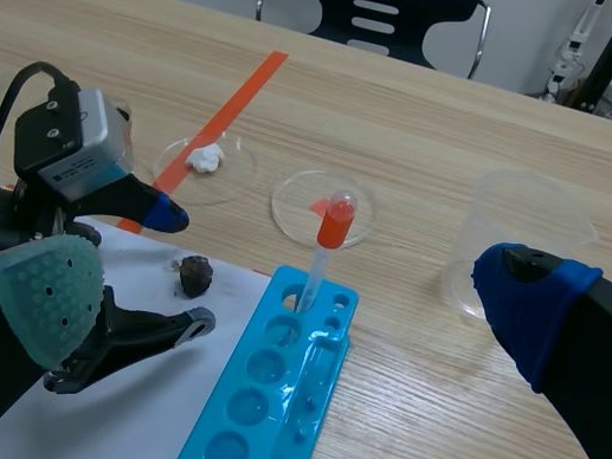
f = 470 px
**Question:** Of the blue rack seen at [261, 415] and point [284, 292], which lies nearer to the camera?
**Answer:** The blue rack seen at [261, 415] is in front.

**Question:** Tell me the distance from the viewpoint to point [494, 232]. Give it in centimeters.
**Answer:** Roughly 27.8 centimetres from the viewpoint.

**Question:** Relative to point [597, 435], how far back does point [588, 73] sit (centimeters)?
**Answer:** Point [588, 73] sits 163.3 centimetres further back.

